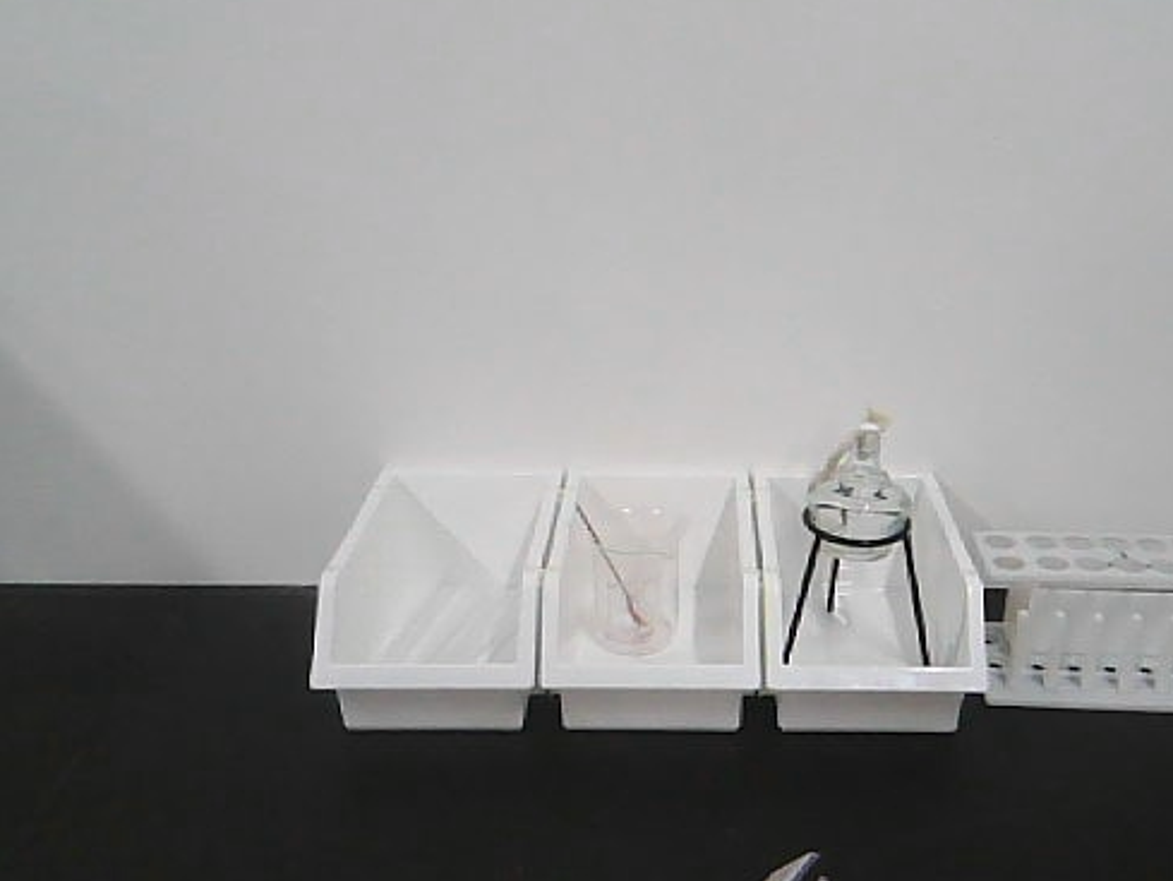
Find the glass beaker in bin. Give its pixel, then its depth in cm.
(634, 543), 101.5 cm
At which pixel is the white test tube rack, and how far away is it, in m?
(1104, 620), 0.933 m
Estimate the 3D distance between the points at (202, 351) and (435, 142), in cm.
26.4
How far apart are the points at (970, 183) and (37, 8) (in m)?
0.704
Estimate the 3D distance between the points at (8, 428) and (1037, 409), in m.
0.862
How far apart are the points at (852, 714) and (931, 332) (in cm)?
31.6
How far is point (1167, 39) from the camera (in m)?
0.864
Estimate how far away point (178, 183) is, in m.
0.919
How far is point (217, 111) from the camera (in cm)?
89.5
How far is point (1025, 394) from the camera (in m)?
0.972
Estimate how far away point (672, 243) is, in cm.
92.6
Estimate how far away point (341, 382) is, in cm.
97.3
